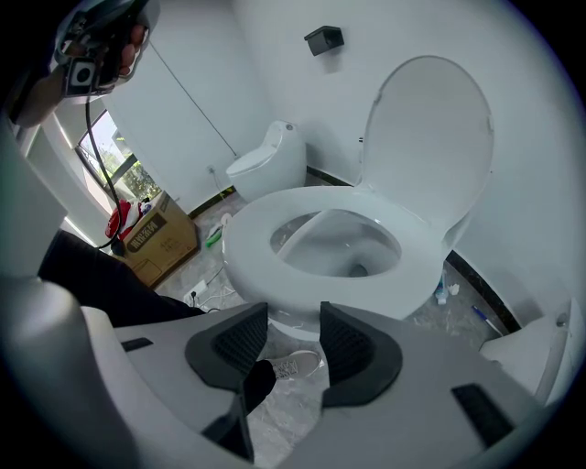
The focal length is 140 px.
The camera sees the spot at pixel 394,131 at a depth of 10.5 inches.
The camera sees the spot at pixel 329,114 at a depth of 28.5 inches.
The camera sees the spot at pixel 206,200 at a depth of 59.4 inches.
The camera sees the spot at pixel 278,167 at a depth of 35.8 inches.
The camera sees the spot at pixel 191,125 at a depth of 38.1 inches.
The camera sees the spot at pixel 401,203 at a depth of 13.5 inches.
